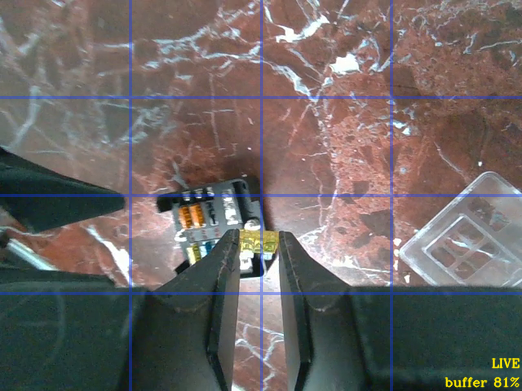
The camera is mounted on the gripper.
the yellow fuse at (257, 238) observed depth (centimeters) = 14.6
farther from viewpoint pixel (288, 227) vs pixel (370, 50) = pixel (288, 227)
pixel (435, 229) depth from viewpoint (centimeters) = 23.0
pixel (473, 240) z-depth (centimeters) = 22.4
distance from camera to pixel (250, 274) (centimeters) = 27.2
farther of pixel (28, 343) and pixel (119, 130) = pixel (119, 130)
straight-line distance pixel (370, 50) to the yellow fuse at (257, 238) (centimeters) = 18.1
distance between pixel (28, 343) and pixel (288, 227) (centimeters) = 25.8
